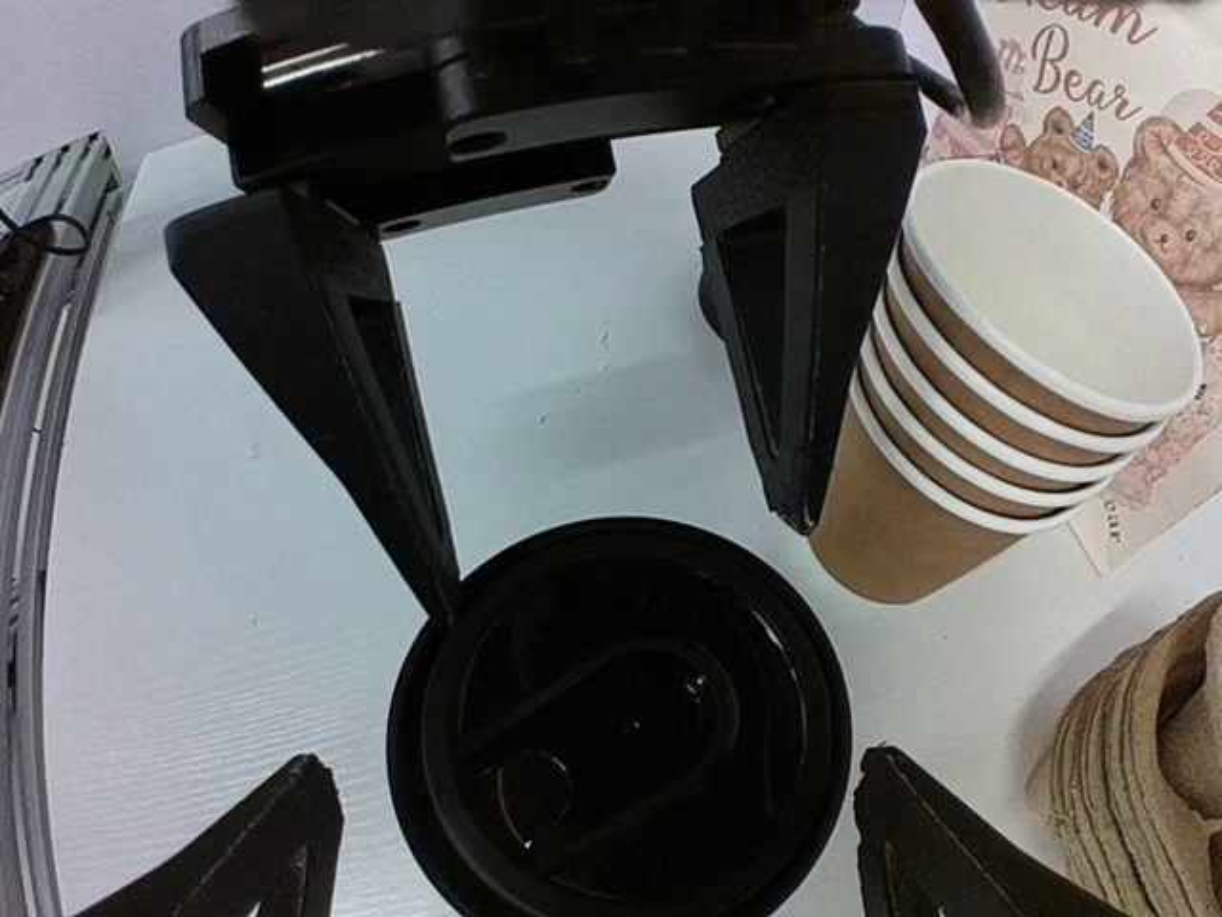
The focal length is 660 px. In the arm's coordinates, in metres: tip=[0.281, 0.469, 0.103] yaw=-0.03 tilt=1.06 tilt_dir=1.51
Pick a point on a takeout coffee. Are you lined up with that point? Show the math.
Takeout coffee: pixel (619, 707)
Where the gripper would land if lowered straight down: (591, 798)
Gap right in the picture ≈ 0.006 m
Gap up in the picture ≈ 0.015 m
Picture right, in the arm's axes = (cos(yaw), sin(yaw)) = (cos(-0.03), sin(-0.03)) = (1.000, -0.030)
Picture up, in the arm's axes = (-sin(yaw), cos(yaw)) = (0.030, 1.000)
Move = gap right × picture right + gap up × picture up = 0.006 × (1.000, -0.030) + 0.015 × (0.030, 1.000) = (0.006, 0.015) m
Target = tip + move = (0.281, 0.469) + (0.006, 0.015) = (0.287, 0.484) m
Distance to move = √(0.006² + 0.015²) = 0.016 m
Lined up (within 0.02 m)? 0.016 < 0.02, so yes
